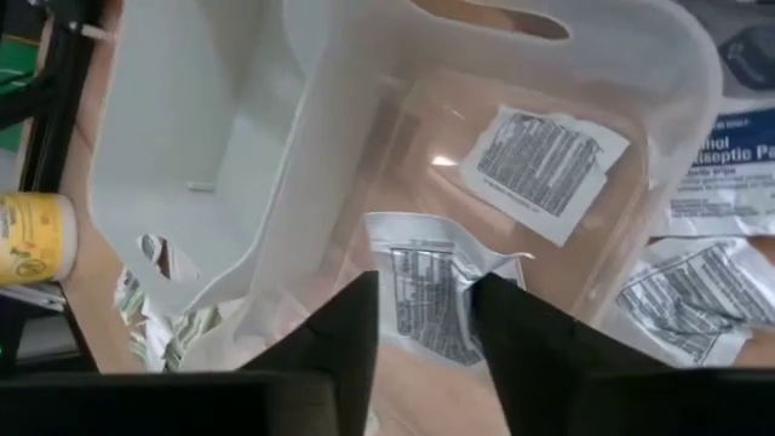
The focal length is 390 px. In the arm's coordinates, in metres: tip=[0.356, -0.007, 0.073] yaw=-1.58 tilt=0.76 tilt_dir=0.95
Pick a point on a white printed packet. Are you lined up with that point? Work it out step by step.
White printed packet: pixel (426, 297)
Going straight down, the gripper lands at: (449, 283)
Gap right in the picture: about -0.007 m
Gap up in the picture: about -0.004 m
Picture right, in the arm's axes = (cos(yaw), sin(yaw)) = (cos(-1.58), sin(-1.58)) = (-0.009, -1.000)
Picture up, in the arm's axes = (-sin(yaw), cos(yaw)) = (1.000, -0.009)
Move = gap right * picture right + gap up * picture up = -0.007 * (-0.009, -1.000) + (-0.004) * (1.000, -0.009) = (-0.004, 0.007) m
Target = tip + move = (0.356, -0.007) + (-0.004, 0.007) = (0.352, 0.000) m
Length of the move = sqrt((-0.004)^2 + 0.007^2) = 0.008 m
Lined up (within 0.02 m)? 0.008 < 0.02, so yes
